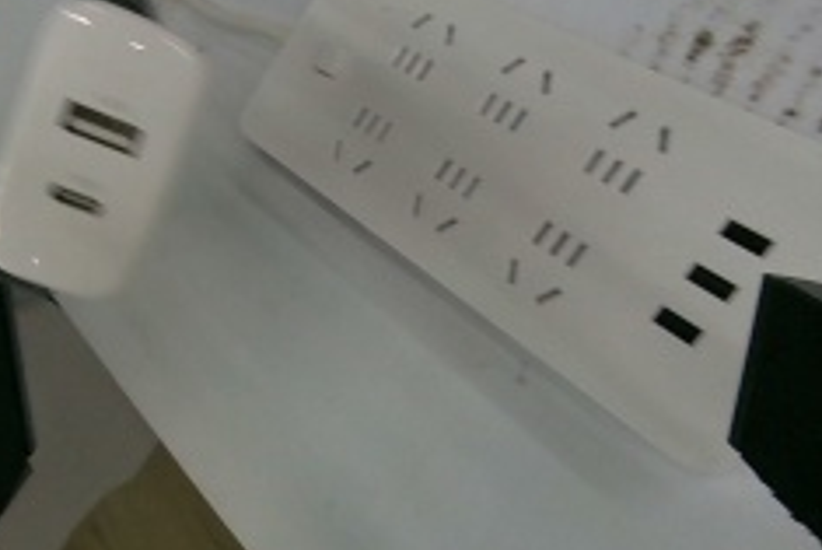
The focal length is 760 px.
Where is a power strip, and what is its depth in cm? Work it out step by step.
Location: (589, 194)
Opposite edges: (489, 316), (648, 72)
Size in the image = √((648 − 489)² + (316 − 72)²) = 291 px
Real size ≈ 8.3 cm
Depth = focal length × real size / size in the image = 760 × 8.3 / 291 = 21.7 cm
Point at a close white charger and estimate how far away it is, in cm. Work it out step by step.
Location: (106, 103)
Opposite edges: (45, 286), (135, 17)
Size in the image = √((135 − 45)² + (286 − 17)²) = 284 px
Real size ≈ 4.7 cm
Depth = focal length × real size / size in the image = 760 × 4.7 / 284 = 12.6 cm
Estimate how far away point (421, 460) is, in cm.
26.3
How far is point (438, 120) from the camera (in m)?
0.25
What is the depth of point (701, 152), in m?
0.20
